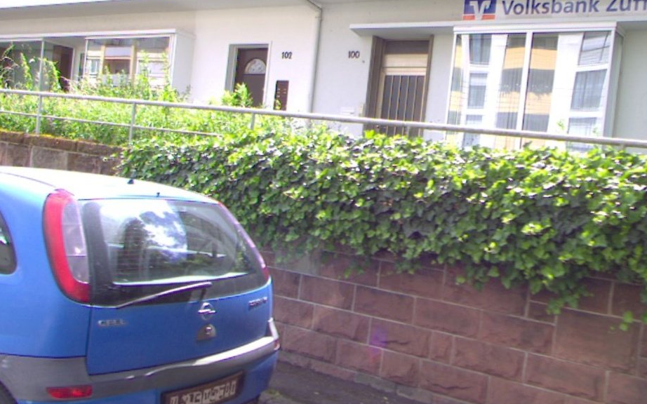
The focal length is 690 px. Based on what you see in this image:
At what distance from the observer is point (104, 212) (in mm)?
3469

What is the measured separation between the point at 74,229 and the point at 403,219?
6.99 ft

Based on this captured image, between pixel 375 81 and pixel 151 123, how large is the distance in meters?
6.26

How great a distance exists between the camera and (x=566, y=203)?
3.97 metres

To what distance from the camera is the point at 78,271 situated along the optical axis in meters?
3.11

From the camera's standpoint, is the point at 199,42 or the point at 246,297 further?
the point at 199,42

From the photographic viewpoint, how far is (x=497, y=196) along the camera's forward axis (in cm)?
425

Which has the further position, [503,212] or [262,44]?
[262,44]

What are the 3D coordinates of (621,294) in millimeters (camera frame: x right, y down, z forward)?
(1765, 529, 3933)

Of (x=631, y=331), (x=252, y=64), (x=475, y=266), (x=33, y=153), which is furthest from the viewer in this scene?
(x=252, y=64)

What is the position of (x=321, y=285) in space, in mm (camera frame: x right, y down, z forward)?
(-7, 605, 5232)

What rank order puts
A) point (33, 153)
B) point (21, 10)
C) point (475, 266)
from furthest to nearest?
point (21, 10) > point (33, 153) > point (475, 266)

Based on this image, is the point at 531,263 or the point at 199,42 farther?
the point at 199,42

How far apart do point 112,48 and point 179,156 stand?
37.7ft

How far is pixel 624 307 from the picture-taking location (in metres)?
3.90

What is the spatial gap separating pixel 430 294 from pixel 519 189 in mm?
969

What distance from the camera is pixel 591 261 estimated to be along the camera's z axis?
12.4 ft

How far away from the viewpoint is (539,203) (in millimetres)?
4066

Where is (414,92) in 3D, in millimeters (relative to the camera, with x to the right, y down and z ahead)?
(1811, -2076, 13598)

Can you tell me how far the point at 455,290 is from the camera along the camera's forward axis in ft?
15.0

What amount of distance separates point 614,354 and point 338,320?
1989 millimetres

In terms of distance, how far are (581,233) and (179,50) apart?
12.0 meters

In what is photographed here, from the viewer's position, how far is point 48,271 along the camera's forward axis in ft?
10.0
